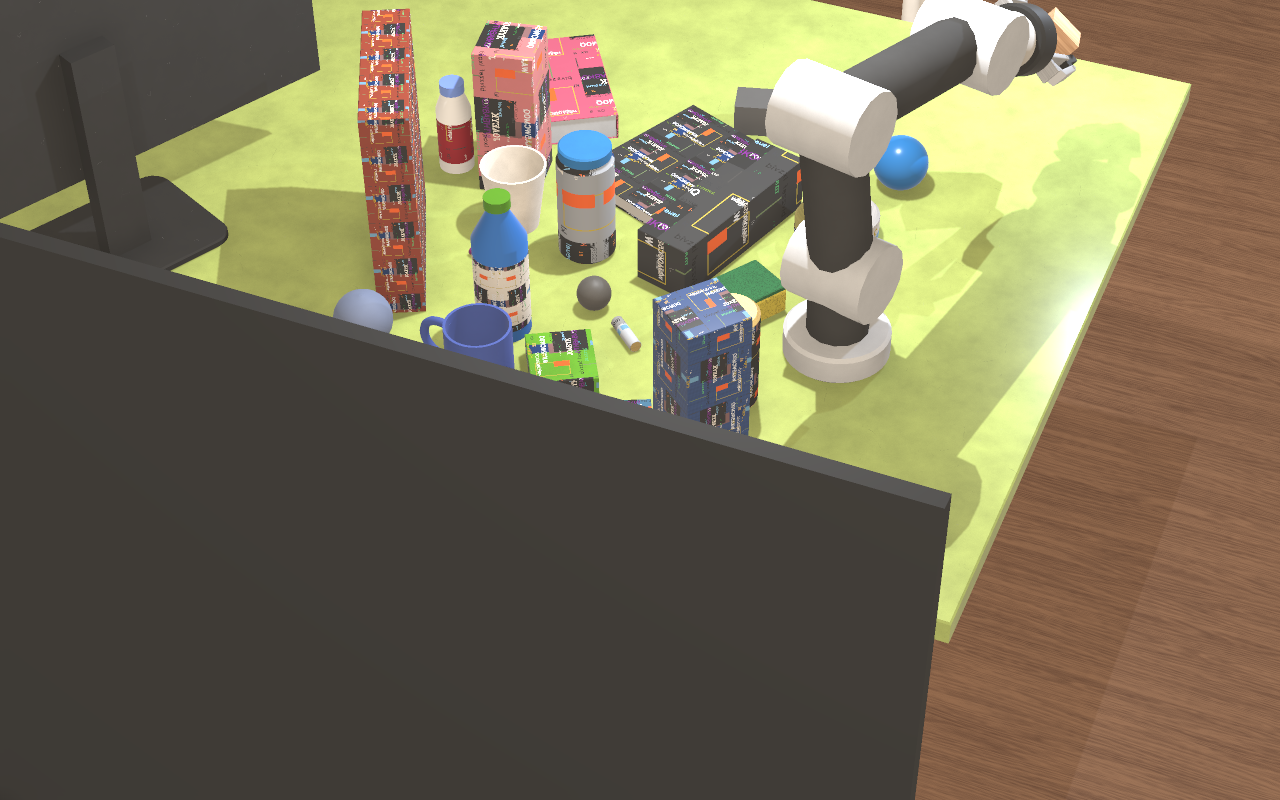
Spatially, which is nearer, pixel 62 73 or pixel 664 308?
pixel 664 308

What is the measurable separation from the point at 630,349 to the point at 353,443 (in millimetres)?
422

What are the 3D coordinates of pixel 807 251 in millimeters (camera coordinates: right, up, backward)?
(179, 158, -2390)

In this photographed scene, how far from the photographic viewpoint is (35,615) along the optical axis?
8.583 feet

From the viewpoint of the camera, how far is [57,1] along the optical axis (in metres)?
2.409

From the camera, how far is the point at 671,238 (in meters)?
2.534

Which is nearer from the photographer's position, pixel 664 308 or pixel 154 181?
pixel 664 308

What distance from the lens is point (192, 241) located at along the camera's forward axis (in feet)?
8.642

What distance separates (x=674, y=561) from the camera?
6.876ft

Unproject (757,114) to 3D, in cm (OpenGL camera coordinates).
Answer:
(14.6, 35.5, -278.4)

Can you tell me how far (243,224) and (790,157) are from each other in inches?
25.84

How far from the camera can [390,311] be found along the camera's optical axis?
8.142 ft

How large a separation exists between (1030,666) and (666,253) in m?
0.933

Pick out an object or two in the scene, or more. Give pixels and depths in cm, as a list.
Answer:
- box (563,357): 244.7 cm

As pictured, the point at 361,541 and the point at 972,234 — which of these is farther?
the point at 972,234

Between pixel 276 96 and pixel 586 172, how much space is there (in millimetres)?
555

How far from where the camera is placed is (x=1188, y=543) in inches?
129.18

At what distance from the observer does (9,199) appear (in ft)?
8.195
